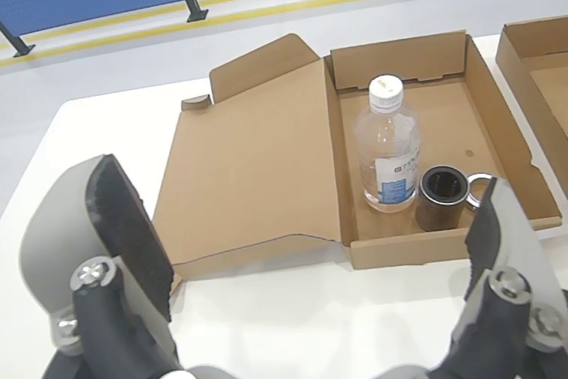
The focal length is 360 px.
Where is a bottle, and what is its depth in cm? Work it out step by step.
Pixel: (388, 129)
Edge pixels: (358, 148), (420, 138)
Apparent size = √((420 − 358)² + (148 − 138)²) = 63 px
Actual size ≈ 6.2 cm
Distance from the camera = focal length × actual size ÷ apparent size = 360 × 6.2 ÷ 63 = 35.4 cm
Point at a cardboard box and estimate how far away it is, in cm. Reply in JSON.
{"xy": [261, 178], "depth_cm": 46.0}
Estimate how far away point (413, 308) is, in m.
0.376
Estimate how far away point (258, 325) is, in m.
0.393
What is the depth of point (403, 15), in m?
2.080
